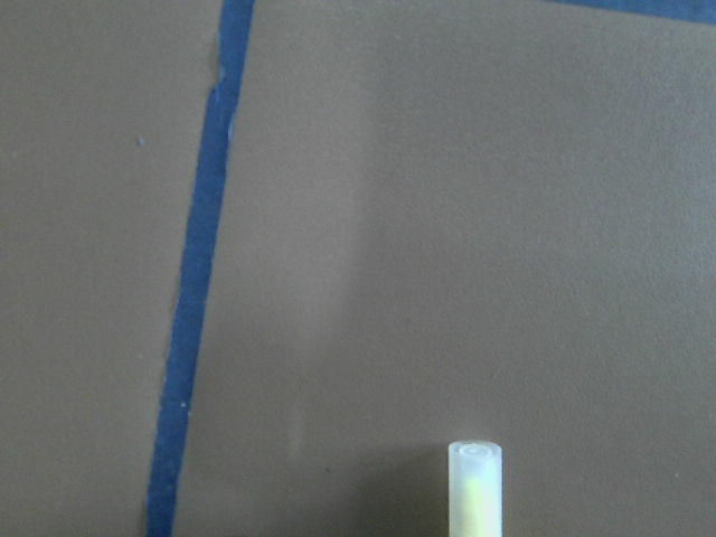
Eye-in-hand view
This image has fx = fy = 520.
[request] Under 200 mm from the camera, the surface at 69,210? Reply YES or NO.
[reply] YES
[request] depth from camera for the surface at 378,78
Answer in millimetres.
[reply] 161 mm
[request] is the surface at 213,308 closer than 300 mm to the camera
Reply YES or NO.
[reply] YES
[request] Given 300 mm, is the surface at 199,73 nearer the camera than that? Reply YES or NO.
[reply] YES
